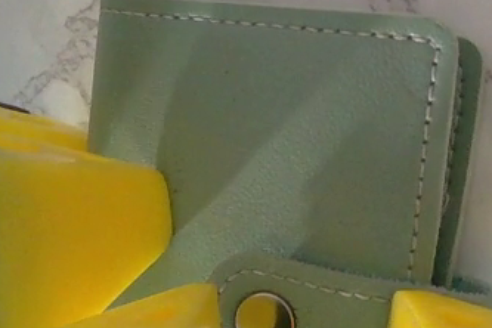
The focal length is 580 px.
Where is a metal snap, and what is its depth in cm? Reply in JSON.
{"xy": [265, 322], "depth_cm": 9.8}
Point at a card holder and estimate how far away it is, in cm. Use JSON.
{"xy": [278, 123], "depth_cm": 9.8}
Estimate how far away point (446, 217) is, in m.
0.099
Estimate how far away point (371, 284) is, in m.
0.093
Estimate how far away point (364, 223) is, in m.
0.094
